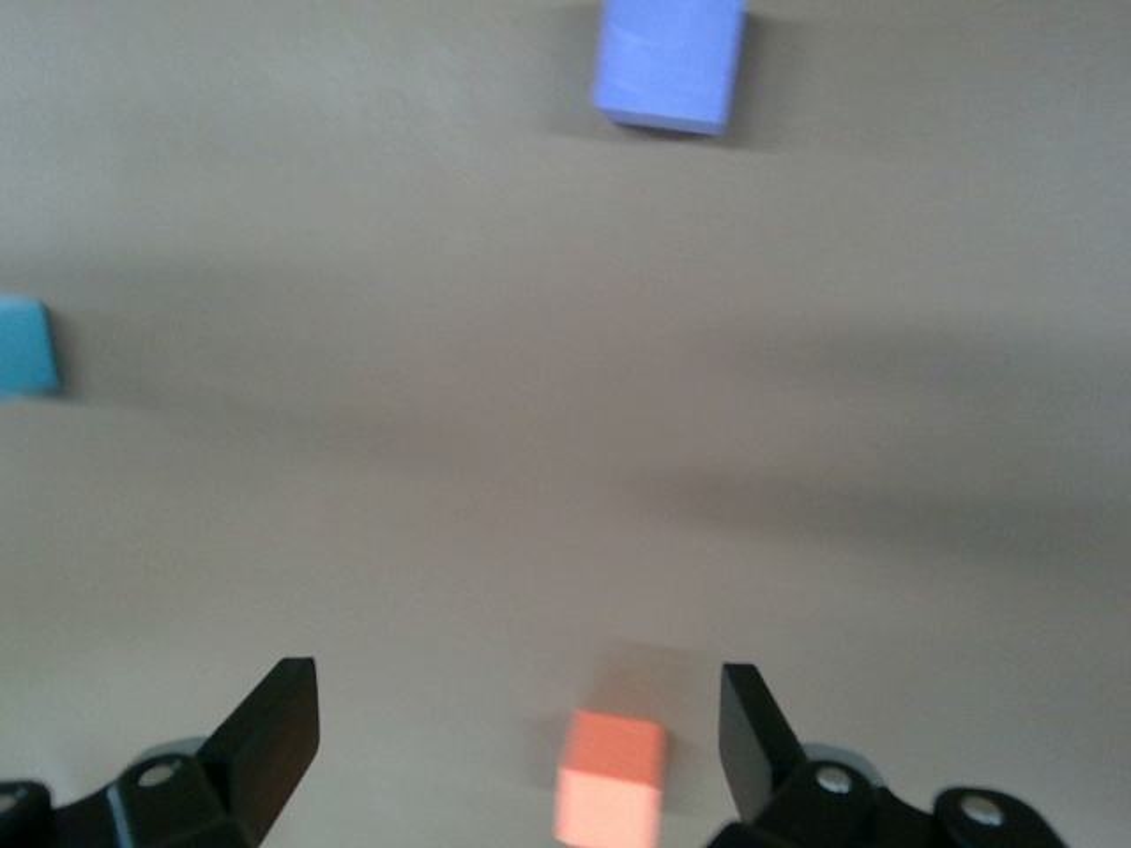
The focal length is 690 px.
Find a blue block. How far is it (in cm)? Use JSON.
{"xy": [25, 347], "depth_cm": 46.2}
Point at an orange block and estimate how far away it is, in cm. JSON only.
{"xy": [610, 778], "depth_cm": 44.2}
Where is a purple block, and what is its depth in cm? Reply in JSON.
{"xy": [668, 60], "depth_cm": 30.4}
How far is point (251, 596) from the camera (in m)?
0.514
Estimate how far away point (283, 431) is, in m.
0.465
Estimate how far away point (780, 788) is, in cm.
10.8
